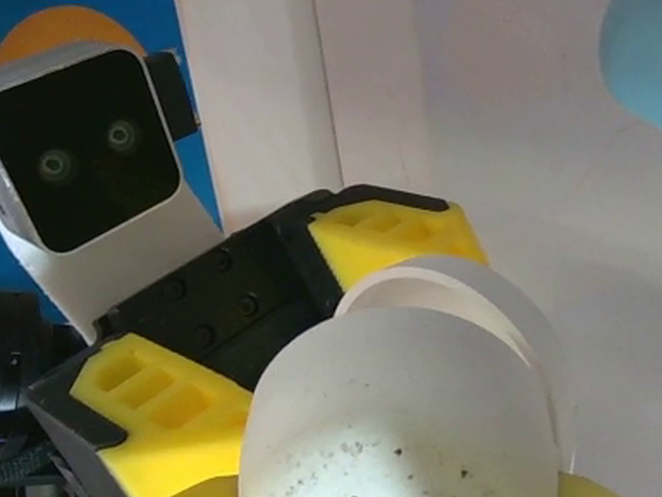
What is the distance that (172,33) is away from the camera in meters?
0.697

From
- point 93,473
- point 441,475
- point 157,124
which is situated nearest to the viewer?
point 441,475

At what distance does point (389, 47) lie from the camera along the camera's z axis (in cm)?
48.7

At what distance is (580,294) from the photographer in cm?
30.0

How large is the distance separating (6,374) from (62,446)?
0.102 meters

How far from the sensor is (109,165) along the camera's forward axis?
174mm

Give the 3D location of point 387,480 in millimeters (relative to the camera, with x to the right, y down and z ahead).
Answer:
(6, 24, 67)

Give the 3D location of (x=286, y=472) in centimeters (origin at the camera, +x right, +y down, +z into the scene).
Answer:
(-0.5, 2.3, 7.0)

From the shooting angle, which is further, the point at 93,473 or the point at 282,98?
the point at 282,98

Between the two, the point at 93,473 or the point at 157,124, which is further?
the point at 157,124

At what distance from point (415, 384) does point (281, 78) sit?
27.17 inches

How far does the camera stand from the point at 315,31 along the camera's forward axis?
0.699m

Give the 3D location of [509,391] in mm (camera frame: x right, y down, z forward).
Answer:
(20, 16, 74)

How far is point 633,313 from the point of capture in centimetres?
26.3

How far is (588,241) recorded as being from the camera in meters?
0.286

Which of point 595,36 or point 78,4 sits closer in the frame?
point 595,36

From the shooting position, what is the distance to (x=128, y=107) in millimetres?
175

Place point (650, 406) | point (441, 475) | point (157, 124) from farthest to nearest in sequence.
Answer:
point (650, 406) > point (157, 124) > point (441, 475)

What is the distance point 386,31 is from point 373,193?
325 millimetres

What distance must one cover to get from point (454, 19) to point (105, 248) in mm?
258

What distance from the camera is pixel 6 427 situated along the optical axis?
22.7cm

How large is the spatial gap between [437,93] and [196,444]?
0.339m

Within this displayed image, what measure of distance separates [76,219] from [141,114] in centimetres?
3.1
